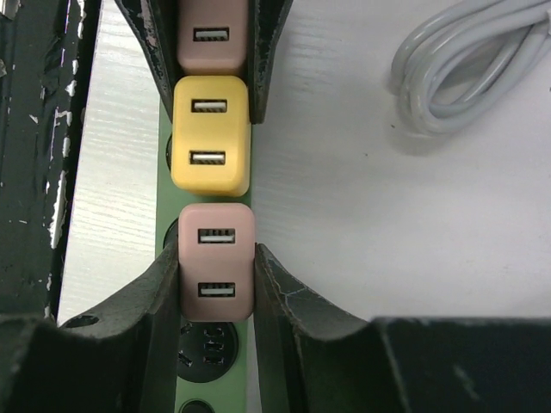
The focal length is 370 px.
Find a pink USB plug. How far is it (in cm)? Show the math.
Location: (216, 228)
Endpoints: (216, 203), (216, 321)
Span in the image = 321 - 203 = 118 px
Physical span: about 3.9 cm
Depth = focal length * physical span / span in the image = 370 * 3.9 / 118 = 12.2 cm
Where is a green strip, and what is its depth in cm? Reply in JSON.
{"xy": [221, 391], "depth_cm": 18.5}
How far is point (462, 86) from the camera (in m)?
0.20
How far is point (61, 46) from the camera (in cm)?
21.3
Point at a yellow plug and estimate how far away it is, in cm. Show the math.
Location: (211, 124)
Endpoints: (210, 76), (210, 194)
Span in the image = 194 - 76 = 118 px
Physical span: about 4.1 cm
Depth = focal length * physical span / span in the image = 370 * 4.1 / 118 = 12.9 cm
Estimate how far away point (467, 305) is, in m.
0.21
